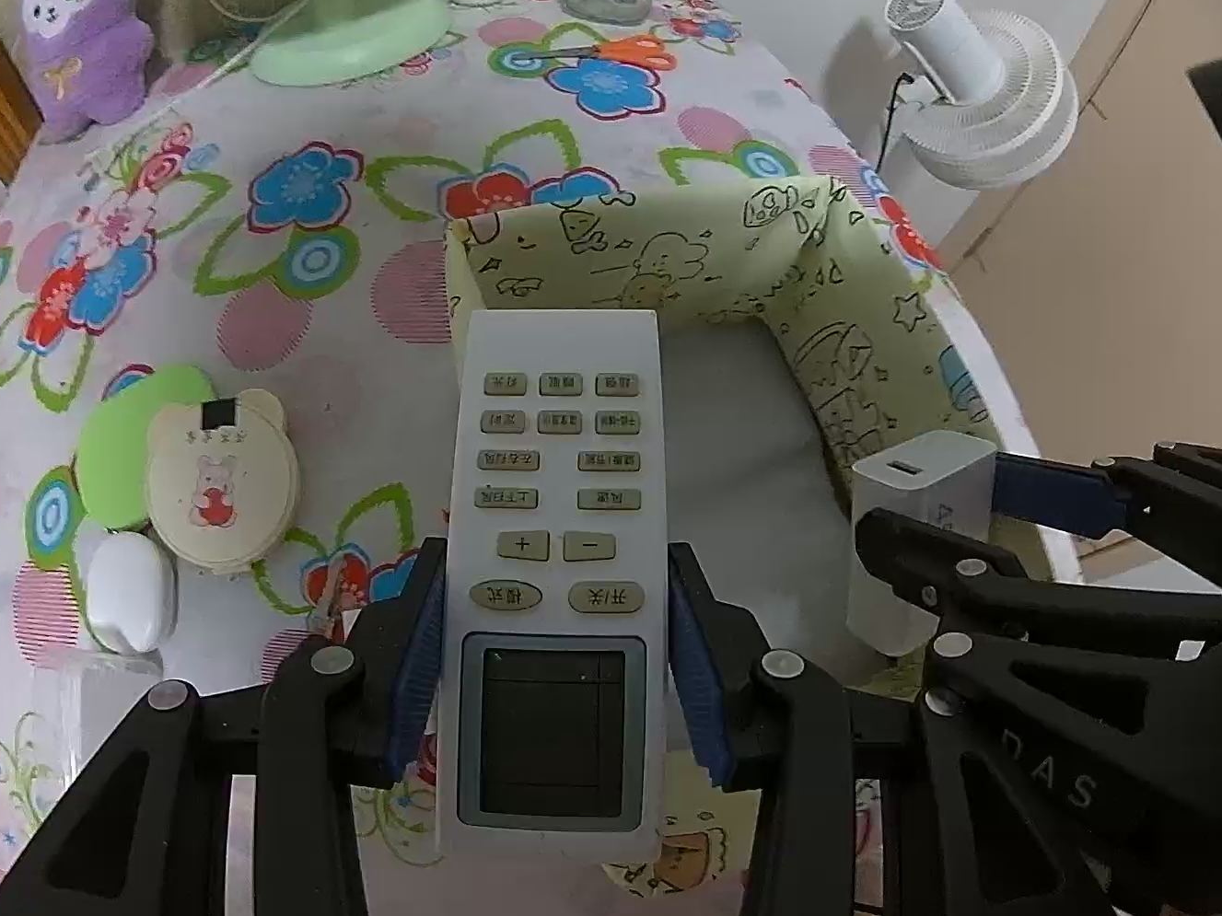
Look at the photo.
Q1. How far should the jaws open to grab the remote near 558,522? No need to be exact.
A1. 0.04 metres

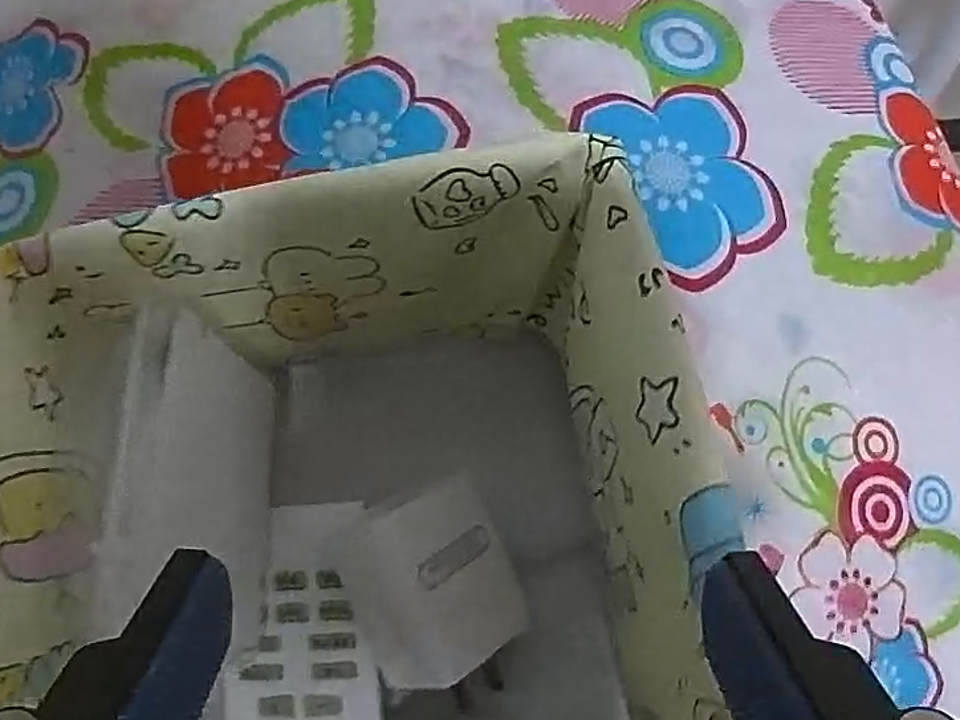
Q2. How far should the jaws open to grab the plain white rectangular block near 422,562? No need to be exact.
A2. 0.04 metres

